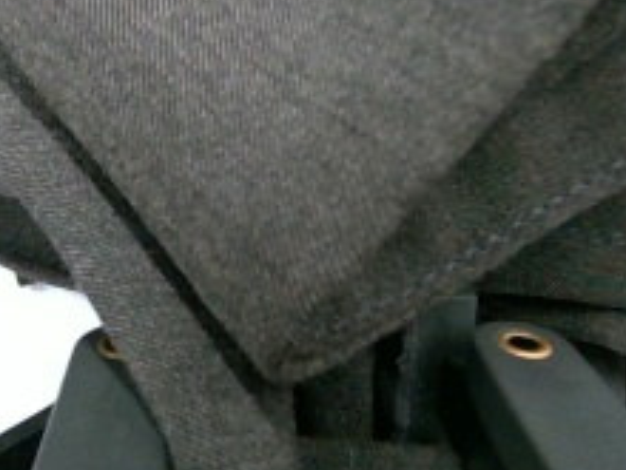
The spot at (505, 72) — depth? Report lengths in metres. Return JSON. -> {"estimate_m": 0.07}
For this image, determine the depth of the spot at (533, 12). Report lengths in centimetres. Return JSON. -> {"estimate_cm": 7}
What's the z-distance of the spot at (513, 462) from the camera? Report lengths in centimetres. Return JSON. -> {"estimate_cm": 7}
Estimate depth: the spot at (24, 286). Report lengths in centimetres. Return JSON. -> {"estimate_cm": 12}
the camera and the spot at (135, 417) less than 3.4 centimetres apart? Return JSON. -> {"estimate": false}
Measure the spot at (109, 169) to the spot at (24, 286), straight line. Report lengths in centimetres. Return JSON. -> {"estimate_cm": 7}
